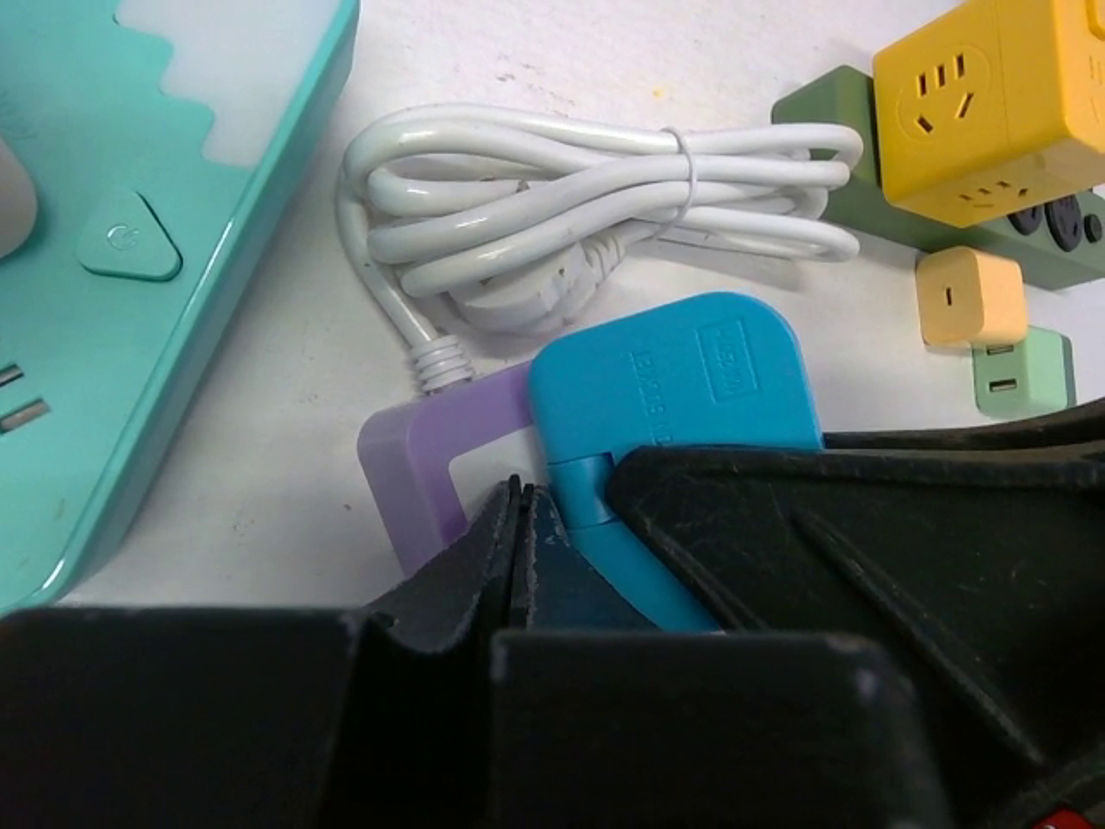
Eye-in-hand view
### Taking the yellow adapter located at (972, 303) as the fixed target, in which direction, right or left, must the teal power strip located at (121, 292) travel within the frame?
right

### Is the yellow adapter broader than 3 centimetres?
yes

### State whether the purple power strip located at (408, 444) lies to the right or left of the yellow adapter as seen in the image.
left

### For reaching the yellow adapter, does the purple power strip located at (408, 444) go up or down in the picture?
up

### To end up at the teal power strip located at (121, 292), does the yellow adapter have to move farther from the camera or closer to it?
closer

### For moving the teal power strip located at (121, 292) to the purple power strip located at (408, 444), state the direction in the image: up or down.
down

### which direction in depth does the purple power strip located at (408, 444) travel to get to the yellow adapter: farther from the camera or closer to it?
farther

